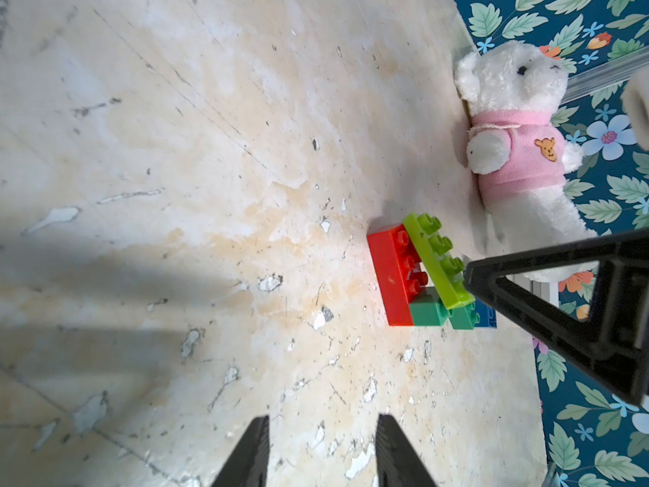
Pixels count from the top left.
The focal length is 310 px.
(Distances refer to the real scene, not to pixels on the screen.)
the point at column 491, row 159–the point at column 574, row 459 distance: 24.0 in
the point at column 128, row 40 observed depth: 4.7 in
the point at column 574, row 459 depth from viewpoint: 23.2 in
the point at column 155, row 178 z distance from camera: 4.6 in
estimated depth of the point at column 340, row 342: 7.0 in
